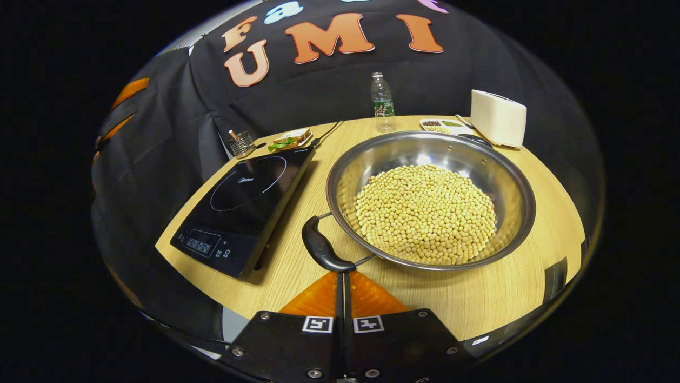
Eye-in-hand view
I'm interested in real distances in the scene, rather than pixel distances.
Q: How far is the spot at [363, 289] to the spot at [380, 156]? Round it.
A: about 25cm
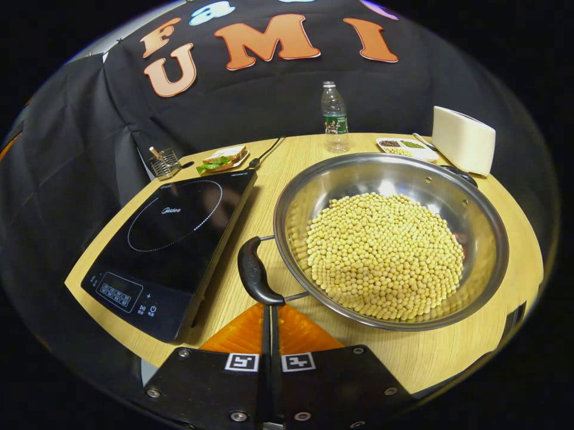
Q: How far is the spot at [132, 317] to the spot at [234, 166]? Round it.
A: about 47cm
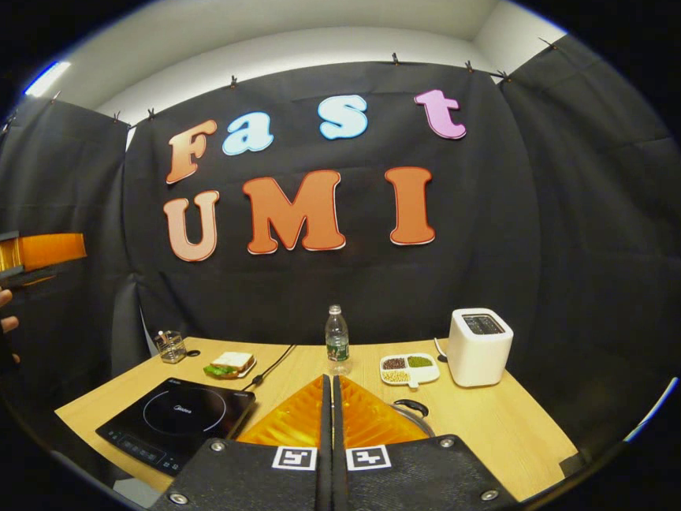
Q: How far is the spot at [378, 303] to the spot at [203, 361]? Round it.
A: about 63cm
